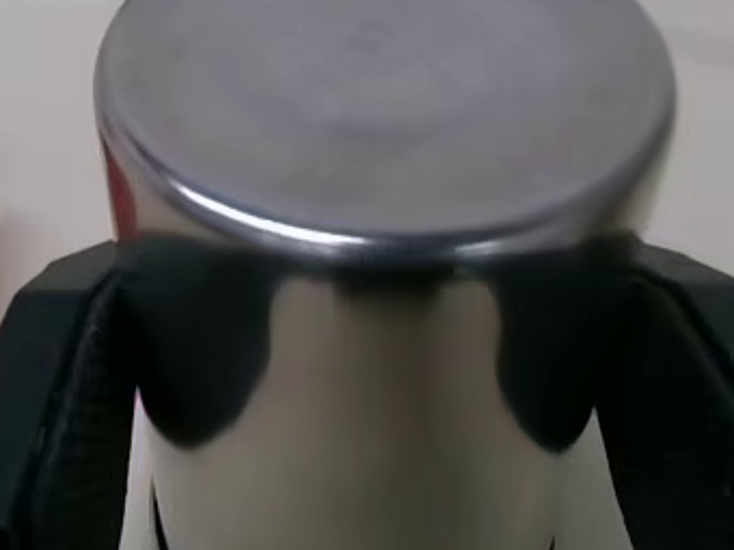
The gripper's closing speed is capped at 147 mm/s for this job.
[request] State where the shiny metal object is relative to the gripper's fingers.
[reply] Between the two black fingers
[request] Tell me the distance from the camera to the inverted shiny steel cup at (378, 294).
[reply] 67 millimetres
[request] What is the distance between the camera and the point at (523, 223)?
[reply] 68 millimetres
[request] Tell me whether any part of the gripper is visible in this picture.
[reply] Yes, parts of the gripper are visible.
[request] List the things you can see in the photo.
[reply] I can see a shiny silver cylindrical object, two black gripper fingers and a pale background.
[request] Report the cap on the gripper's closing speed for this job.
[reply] The gripper's closing speed is capped at 147 mm/s.
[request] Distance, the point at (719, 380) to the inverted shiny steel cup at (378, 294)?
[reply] 29 millimetres
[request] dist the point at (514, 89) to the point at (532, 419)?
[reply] 30 millimetres
